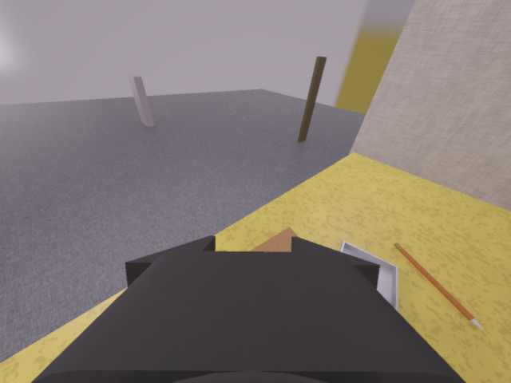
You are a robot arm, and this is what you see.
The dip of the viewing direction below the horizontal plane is 38 degrees.
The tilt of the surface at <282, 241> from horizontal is 19 degrees.
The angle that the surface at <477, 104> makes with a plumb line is 0 degrees.
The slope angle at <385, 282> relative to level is 0 degrees.
